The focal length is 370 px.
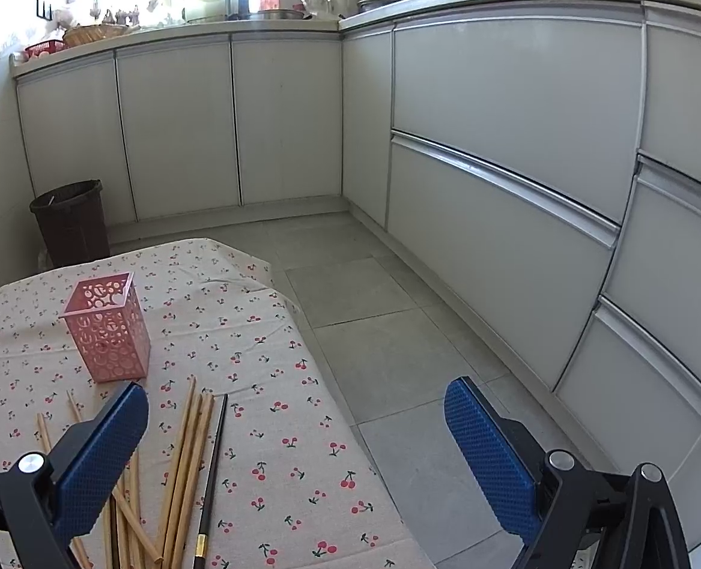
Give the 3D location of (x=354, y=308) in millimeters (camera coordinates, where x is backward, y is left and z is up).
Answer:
(-963, -10, -63)

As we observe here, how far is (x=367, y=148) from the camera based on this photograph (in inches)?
46.59

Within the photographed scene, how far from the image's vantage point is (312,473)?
0.949ft

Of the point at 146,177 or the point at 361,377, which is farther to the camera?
the point at 146,177

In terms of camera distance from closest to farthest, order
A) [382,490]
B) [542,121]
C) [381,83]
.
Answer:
[382,490], [542,121], [381,83]

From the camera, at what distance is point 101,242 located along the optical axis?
39.41 inches

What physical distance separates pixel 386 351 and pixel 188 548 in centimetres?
65.0

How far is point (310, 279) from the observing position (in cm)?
108.1

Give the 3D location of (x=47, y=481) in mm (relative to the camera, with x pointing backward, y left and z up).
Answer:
(-51, 63, -44)

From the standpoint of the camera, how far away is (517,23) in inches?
19.12

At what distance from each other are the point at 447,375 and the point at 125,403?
2.469 feet

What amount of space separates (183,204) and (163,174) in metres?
0.143

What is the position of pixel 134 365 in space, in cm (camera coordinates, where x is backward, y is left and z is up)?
(-35.1, 23.4, -9.1)

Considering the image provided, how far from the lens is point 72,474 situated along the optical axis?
5.6cm

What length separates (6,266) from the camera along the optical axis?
29.69 inches

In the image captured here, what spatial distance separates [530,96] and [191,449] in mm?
701

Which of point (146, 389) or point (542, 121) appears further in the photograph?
point (542, 121)

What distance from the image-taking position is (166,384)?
36.3 cm

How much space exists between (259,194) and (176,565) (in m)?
1.311

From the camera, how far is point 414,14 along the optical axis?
0.736m

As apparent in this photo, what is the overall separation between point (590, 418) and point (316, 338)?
616 mm

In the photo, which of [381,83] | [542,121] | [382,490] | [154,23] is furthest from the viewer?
[154,23]
